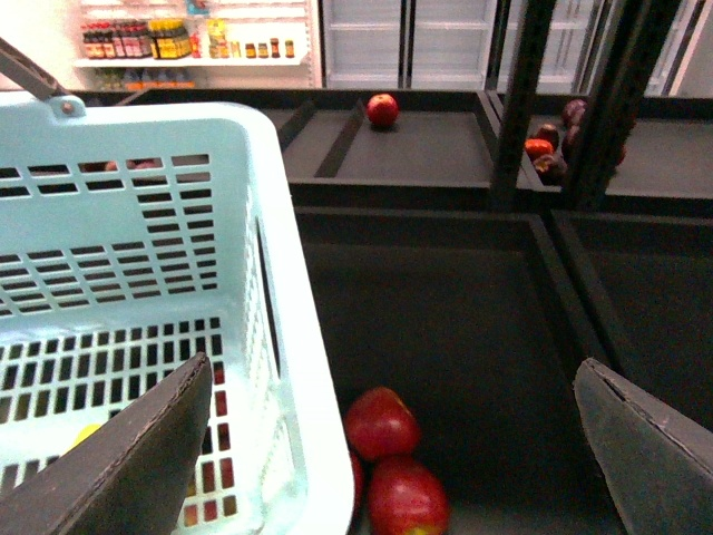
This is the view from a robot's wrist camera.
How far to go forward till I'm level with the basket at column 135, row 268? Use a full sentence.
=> Measured along the approach axis, the fingertips are short of the basket at column 135, row 268 by 0.244m.
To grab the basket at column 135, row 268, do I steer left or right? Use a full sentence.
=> The basket at column 135, row 268 lies to the gripper's left.
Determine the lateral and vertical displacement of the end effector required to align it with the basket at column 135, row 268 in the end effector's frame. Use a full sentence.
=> To center the basket at column 135, row 268 on the tool axis, the gripper moves 0.193m left and 0.111m down.
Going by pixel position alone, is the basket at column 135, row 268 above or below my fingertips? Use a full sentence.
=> The basket at column 135, row 268 appears above the fingertips in the shot.
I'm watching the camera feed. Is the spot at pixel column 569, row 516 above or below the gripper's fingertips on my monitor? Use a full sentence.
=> In the shot, the spot at pixel column 569, row 516 is below the gripper's fingertips.
